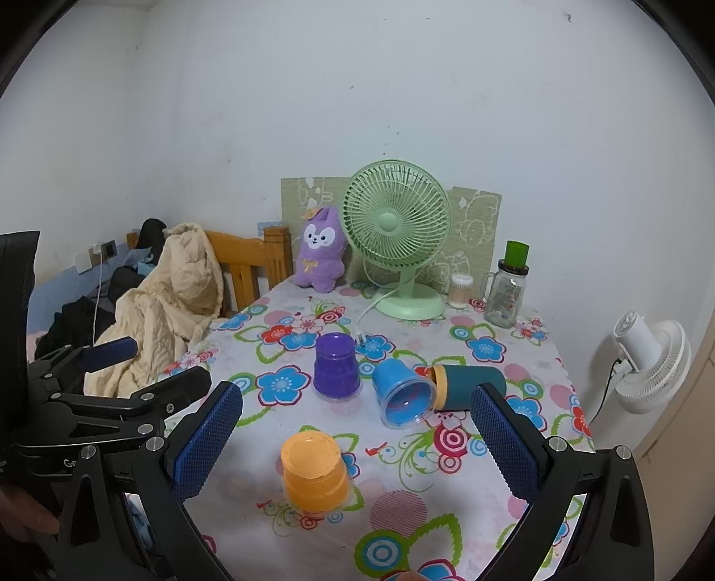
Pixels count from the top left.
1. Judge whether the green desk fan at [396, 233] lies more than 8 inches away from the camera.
yes
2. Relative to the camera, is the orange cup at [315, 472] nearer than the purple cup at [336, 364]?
yes
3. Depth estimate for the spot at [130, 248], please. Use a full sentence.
Measured from the camera, the spot at [130, 248] is 101.3 centimetres away.
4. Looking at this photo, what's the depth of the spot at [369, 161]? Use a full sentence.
In camera coordinates, the spot at [369, 161] has a depth of 63.2 centimetres.
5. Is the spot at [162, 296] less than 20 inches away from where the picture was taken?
no
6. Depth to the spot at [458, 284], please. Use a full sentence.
Looking through the camera, the spot at [458, 284] is about 61.7 centimetres away.
